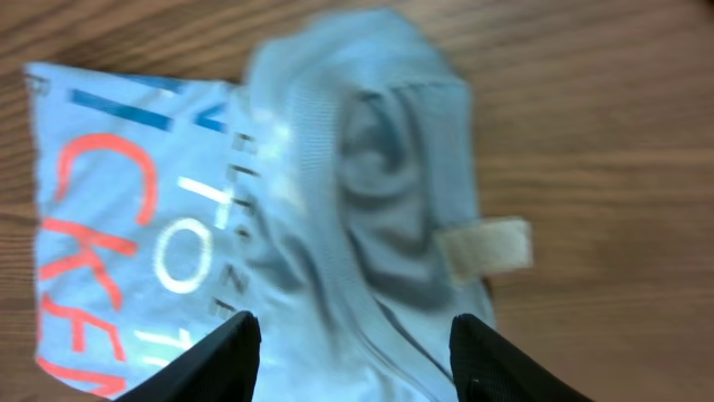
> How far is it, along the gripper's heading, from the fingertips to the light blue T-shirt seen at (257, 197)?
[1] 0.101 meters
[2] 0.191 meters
1
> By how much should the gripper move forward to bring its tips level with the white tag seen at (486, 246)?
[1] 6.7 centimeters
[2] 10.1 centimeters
2
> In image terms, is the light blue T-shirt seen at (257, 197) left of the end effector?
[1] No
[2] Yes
2
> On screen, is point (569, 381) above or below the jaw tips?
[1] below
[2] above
1
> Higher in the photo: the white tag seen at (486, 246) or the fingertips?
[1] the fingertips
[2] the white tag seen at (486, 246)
2
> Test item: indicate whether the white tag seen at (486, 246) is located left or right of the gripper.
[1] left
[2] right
2
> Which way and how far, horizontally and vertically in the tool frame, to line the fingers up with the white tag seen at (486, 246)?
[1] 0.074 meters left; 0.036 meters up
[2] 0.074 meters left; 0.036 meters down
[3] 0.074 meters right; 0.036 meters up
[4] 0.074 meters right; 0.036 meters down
4
